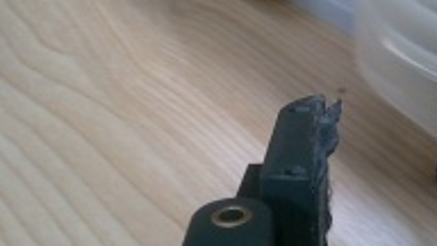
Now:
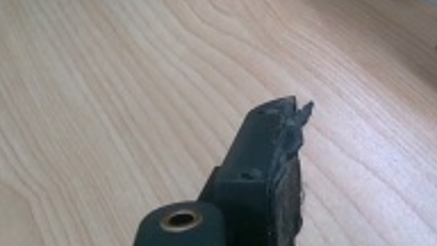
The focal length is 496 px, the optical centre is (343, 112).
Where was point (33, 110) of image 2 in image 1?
out of view
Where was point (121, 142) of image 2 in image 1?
out of view
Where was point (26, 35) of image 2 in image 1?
out of view
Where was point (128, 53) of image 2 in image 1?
out of view
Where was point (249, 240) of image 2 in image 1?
on the gripper
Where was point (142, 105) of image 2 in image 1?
out of view
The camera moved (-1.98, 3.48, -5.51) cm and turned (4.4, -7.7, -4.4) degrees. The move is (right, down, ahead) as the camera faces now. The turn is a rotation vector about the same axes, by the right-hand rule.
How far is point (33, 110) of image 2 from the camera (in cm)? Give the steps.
In image 1: out of view, so can't triangulate
Depth by eye ≈ 23.4 cm
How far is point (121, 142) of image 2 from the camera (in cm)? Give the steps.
In image 1: out of view, so can't triangulate
Depth by eye ≈ 21.4 cm
